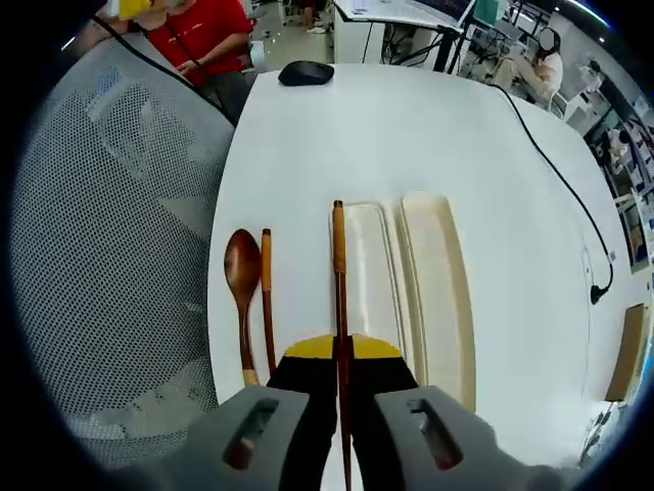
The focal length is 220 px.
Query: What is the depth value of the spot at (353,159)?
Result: 241 mm.
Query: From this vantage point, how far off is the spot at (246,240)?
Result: 191 mm.
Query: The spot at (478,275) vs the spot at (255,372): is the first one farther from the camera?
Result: Yes.
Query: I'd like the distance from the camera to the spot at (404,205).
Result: 198 mm.
